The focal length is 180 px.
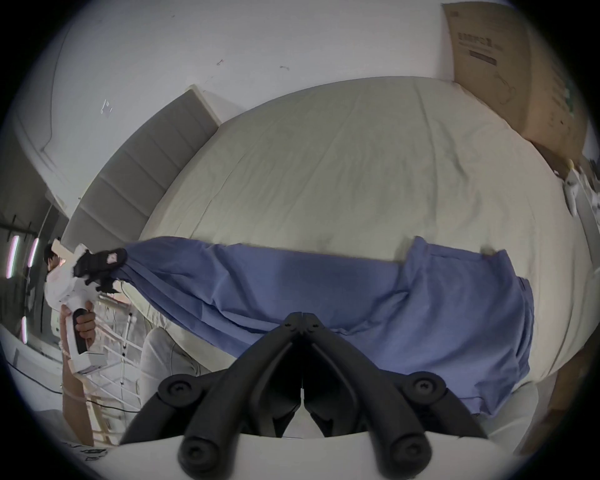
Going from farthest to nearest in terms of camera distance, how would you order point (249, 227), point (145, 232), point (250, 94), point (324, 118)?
point (250, 94), point (145, 232), point (324, 118), point (249, 227)

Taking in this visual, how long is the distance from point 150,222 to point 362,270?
2.771 feet

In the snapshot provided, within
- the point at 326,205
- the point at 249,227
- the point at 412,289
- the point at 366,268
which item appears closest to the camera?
the point at 412,289

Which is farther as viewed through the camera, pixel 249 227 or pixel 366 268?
pixel 249 227

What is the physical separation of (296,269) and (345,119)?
42.2 cm

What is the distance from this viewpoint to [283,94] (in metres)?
0.80

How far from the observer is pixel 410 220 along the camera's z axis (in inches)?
8.31

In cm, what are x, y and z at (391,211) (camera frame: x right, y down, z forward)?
(13.0, -4.1, 22.9)

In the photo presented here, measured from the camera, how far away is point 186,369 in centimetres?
25.2

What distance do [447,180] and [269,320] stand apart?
34.1 cm

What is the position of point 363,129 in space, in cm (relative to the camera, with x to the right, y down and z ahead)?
(15.0, -26.1, 35.0)

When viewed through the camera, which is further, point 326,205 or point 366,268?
point 326,205

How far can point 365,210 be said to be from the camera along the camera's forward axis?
0.803ft

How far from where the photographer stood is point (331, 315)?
0.609 ft

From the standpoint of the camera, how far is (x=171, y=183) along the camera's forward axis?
0.74m

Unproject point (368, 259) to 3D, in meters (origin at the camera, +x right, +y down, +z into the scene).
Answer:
(0.085, 0.023, 0.206)

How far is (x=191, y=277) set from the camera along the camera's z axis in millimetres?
289

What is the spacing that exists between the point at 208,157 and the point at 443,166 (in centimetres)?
79.5

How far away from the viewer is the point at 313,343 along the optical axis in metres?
0.07

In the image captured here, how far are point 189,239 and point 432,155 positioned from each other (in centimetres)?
53.2

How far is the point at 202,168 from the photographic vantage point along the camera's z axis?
1.942 ft

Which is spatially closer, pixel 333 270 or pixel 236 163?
pixel 333 270

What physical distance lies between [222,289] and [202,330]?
0.265 feet
